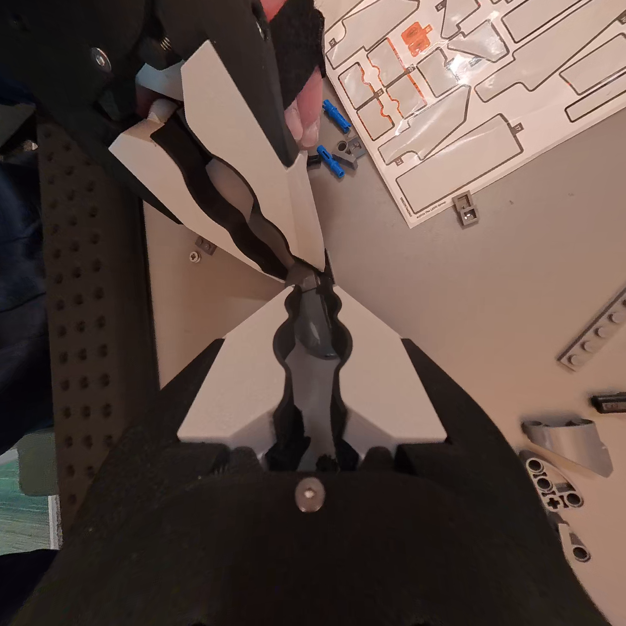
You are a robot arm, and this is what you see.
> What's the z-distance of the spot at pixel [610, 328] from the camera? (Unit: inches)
It's about 4.6in away.
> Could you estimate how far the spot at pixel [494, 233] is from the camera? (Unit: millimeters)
It's roughly 135mm from the lens.
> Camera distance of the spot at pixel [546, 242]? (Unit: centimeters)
I'd say 12.7cm.
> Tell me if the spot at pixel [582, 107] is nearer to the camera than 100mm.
No.
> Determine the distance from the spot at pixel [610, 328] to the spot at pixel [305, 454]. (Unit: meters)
0.165m
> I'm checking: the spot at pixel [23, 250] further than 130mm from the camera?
Yes.
